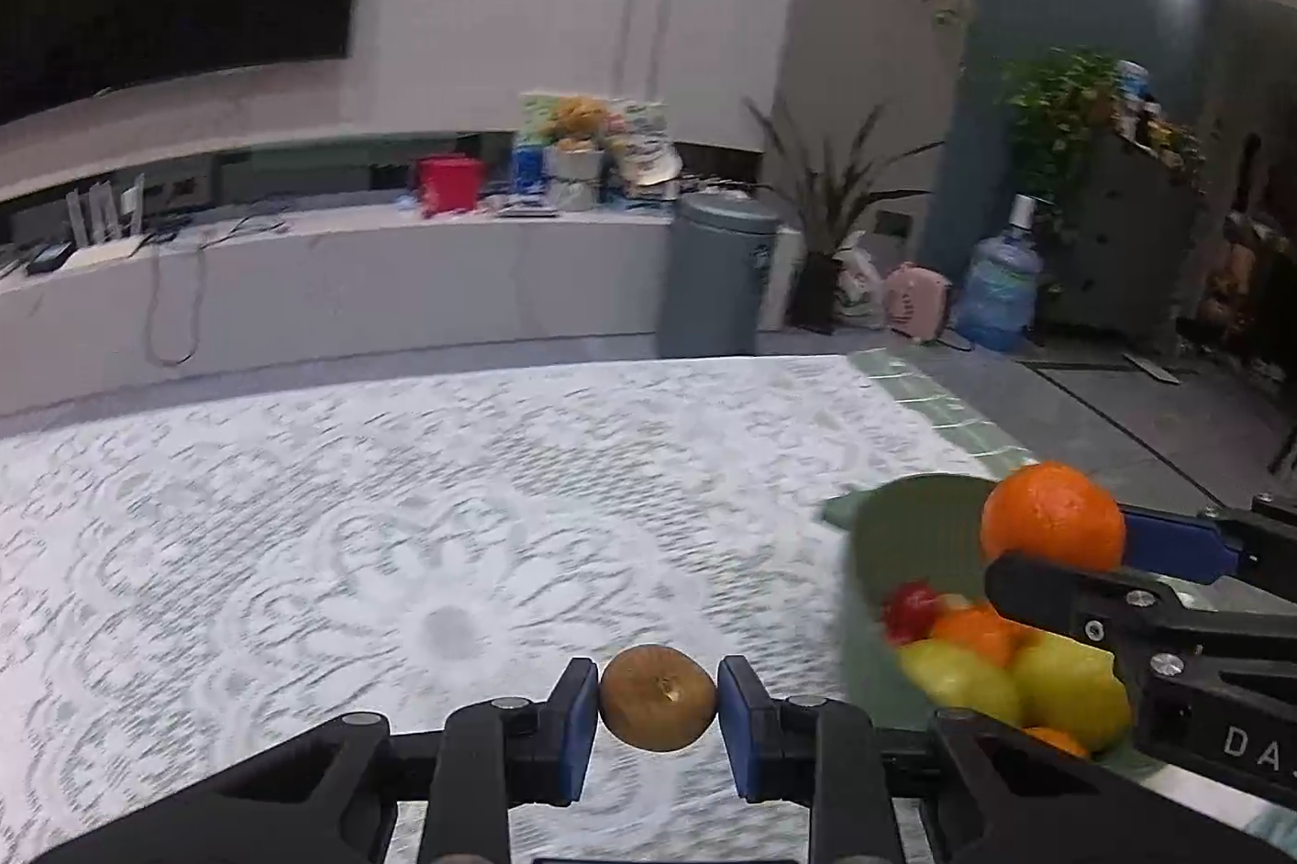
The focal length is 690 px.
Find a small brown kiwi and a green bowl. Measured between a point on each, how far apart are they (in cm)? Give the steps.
Small brown kiwi: at (659, 699), depth ≈ 14.5 cm
Green bowl: at (914, 529), depth ≈ 35.0 cm
Gap in the image plane ≈ 13.8 cm
Depth gap = 35.0 − 14.5 = 20.5 cm
Straight-line distance = √(gap in the image plane² + depth gap²) = √(13.8² + 20.5²) = 24.7 cm
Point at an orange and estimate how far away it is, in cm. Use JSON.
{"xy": [1046, 508], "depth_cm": 16.2}
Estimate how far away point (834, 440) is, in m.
0.543
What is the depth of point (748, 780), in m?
0.102
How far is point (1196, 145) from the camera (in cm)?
229.9
